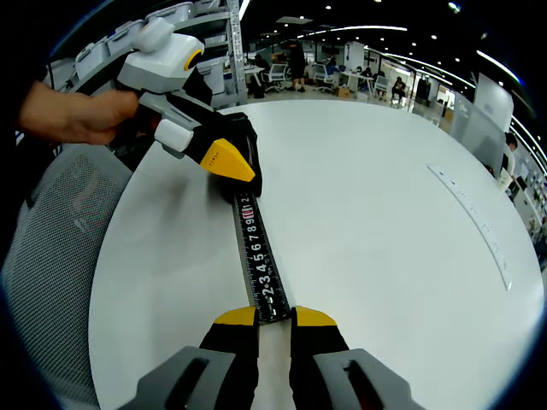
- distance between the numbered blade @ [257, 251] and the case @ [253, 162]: 9 centimetres.
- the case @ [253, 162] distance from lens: 18 centimetres.
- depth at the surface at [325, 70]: 334 centimetres.
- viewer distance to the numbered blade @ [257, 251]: 14 centimetres.
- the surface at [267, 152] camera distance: 27 centimetres.
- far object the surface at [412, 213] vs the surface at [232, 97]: The surface at [232, 97].
